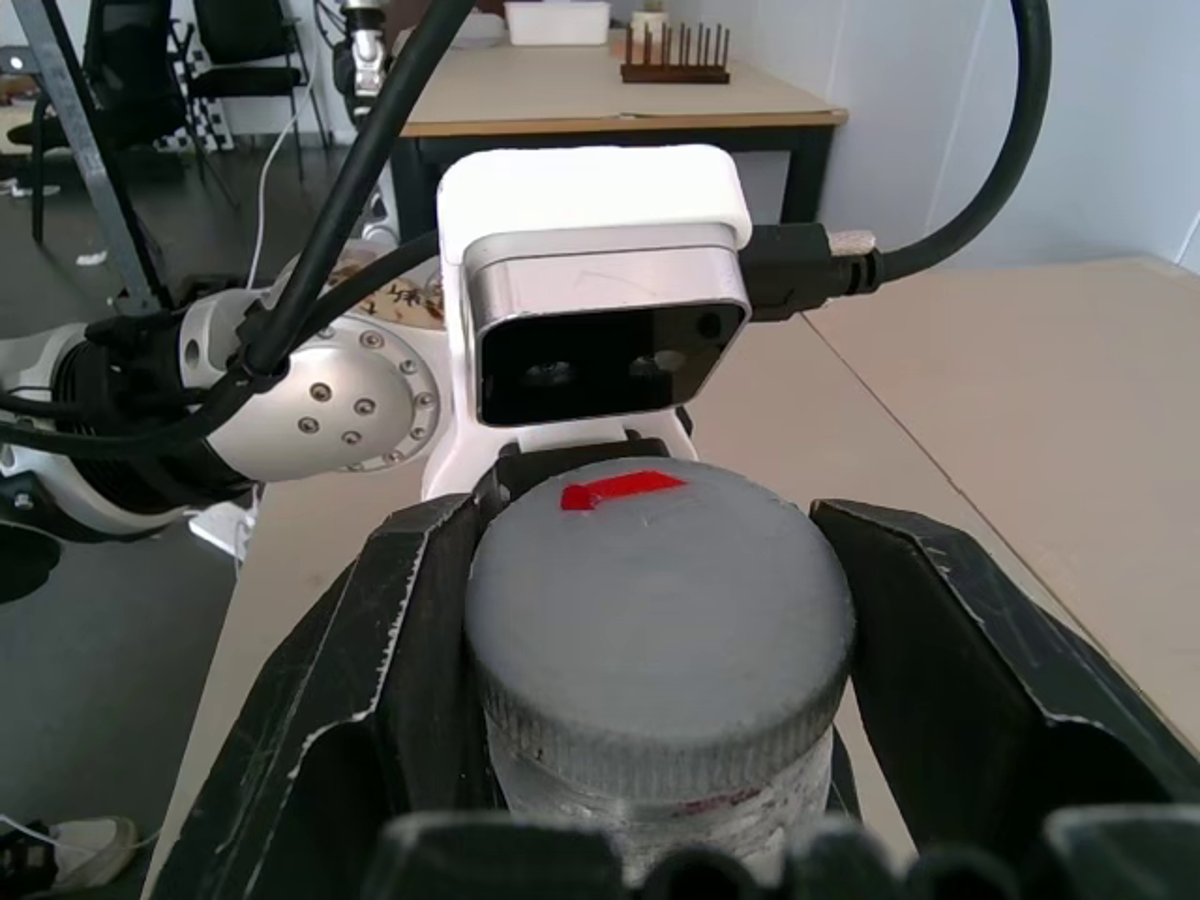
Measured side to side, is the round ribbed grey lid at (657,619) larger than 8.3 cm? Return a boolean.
false

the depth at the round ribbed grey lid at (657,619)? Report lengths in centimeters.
8.3 cm

